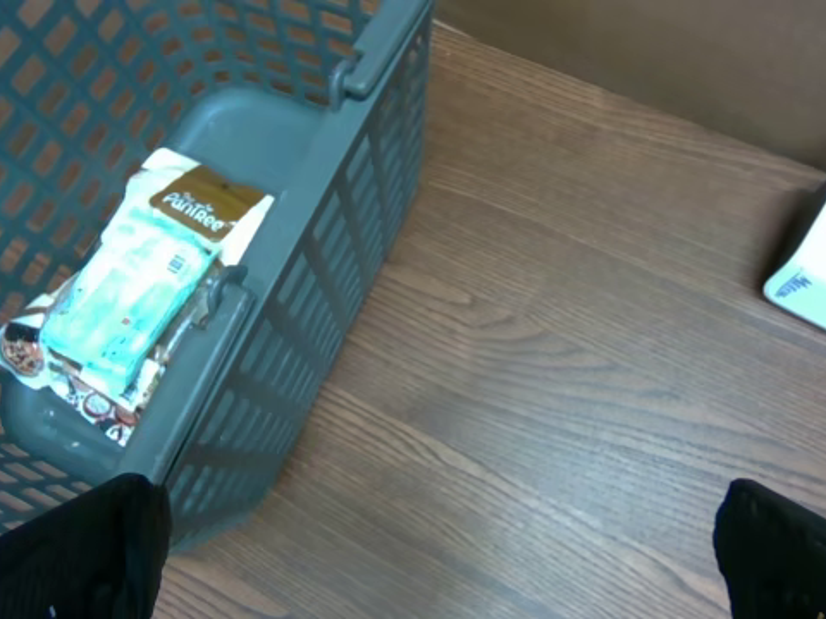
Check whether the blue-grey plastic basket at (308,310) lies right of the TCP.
nope
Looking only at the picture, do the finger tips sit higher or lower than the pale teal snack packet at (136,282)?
lower
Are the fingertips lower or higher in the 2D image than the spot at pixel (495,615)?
higher
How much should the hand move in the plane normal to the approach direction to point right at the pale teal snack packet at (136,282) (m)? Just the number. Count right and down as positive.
[-0.22, 0.09]
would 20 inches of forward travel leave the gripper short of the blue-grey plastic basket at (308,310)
nope
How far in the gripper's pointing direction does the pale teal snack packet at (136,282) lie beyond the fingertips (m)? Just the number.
0.31
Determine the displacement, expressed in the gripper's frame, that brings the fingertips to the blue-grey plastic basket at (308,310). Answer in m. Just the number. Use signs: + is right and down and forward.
[-0.07, 0.06, 0.21]
